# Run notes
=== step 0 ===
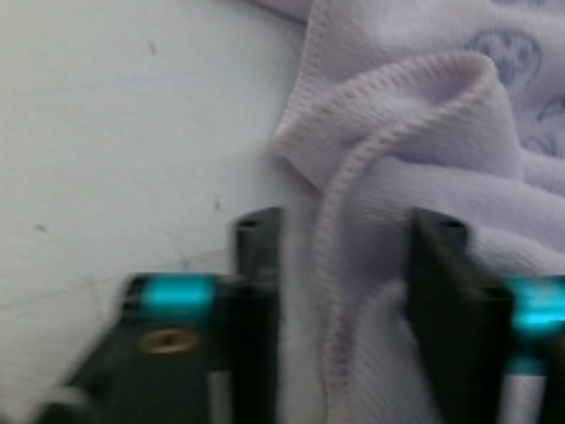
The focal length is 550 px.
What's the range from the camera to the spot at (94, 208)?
12.4cm.
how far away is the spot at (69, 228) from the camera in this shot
11.9cm.
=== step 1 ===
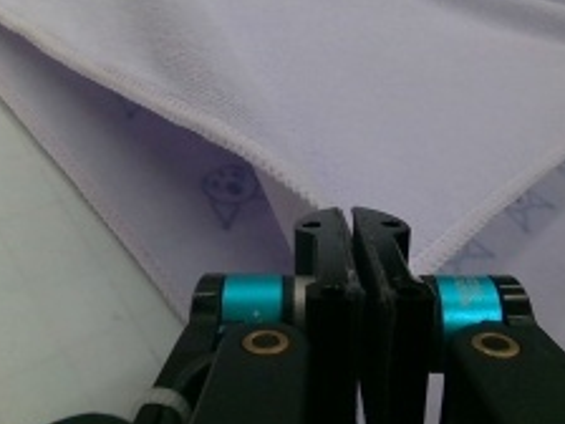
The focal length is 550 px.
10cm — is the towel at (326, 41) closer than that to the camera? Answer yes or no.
No.
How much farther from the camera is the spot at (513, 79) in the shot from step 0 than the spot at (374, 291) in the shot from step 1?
8.0cm.
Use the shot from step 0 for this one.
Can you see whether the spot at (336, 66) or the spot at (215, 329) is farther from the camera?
The spot at (336, 66).
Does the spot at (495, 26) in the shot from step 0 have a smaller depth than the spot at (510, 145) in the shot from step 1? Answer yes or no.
Yes.
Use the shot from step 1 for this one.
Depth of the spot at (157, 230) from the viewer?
17.6cm.
